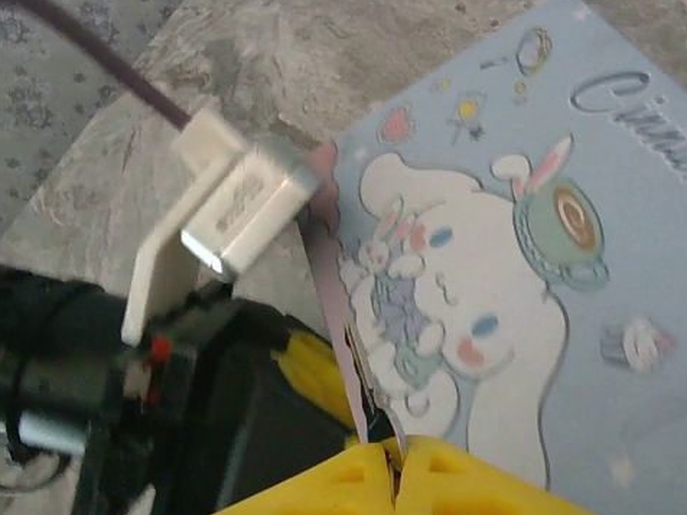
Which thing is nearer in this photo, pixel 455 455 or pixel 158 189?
pixel 455 455

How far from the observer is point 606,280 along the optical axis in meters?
0.14

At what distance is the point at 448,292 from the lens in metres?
0.17

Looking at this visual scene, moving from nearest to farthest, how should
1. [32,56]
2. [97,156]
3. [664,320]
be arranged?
1. [664,320]
2. [97,156]
3. [32,56]

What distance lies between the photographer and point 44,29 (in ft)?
1.97

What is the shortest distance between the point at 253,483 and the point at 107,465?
4.2 cm

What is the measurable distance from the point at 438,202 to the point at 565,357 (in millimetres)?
68

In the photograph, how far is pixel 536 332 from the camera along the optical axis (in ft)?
0.49

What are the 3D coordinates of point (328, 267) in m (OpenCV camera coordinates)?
(-0.005, 0.004, 0.204)

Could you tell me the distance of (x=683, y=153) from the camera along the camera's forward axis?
146 mm

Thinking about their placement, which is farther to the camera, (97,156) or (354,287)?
(97,156)

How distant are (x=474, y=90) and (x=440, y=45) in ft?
0.52

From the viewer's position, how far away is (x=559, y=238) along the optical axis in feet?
0.52

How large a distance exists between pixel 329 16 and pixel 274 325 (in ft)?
0.98

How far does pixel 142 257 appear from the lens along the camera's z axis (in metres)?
0.17

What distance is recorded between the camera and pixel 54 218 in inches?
21.02

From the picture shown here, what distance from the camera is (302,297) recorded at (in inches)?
12.25

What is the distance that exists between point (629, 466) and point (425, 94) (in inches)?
5.77

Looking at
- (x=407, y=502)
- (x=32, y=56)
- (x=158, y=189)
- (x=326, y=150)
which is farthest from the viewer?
(x=32, y=56)

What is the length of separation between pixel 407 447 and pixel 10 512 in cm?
38.4

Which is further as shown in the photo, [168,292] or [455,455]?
[168,292]

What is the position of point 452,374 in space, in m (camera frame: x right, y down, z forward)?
(0.031, 0.033, 0.159)

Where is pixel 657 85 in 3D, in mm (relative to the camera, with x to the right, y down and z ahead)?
(93, -51, 159)
